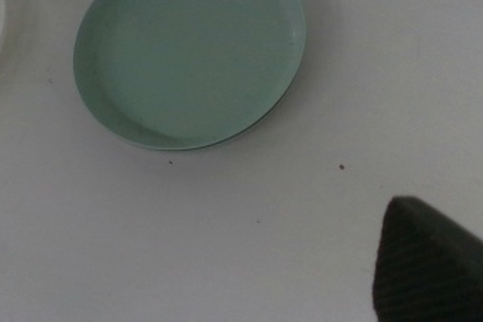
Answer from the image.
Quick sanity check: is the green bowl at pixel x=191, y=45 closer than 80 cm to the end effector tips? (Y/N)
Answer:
Y.
